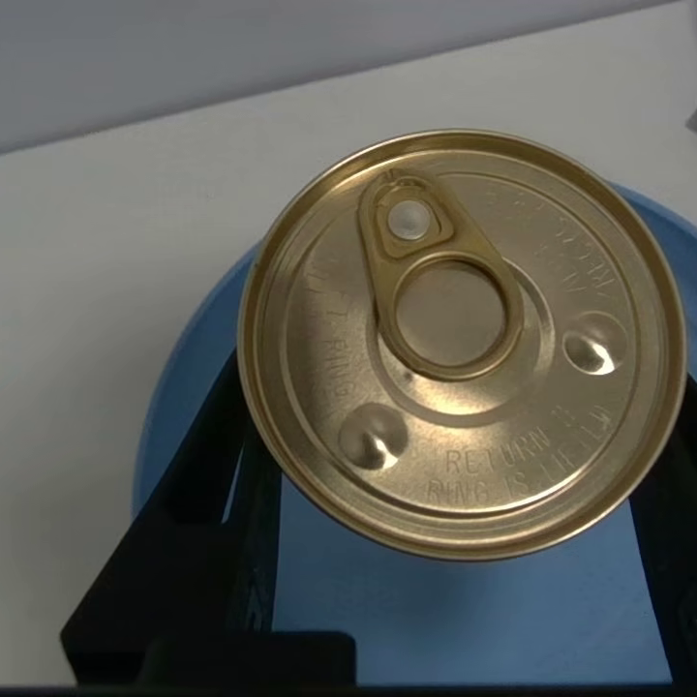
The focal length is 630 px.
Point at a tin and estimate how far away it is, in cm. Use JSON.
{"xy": [464, 322], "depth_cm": 9.5}
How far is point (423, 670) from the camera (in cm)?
18.6
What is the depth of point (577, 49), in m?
0.261
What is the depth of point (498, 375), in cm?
9.3
